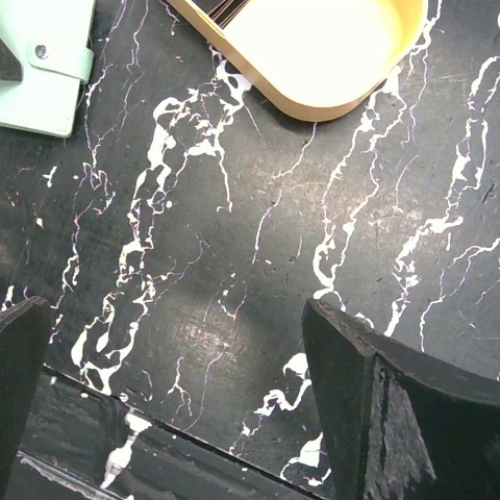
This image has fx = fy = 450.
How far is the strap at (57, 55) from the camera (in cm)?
30.9
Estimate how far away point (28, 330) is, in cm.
12.9
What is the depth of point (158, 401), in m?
0.322
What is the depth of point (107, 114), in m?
0.325
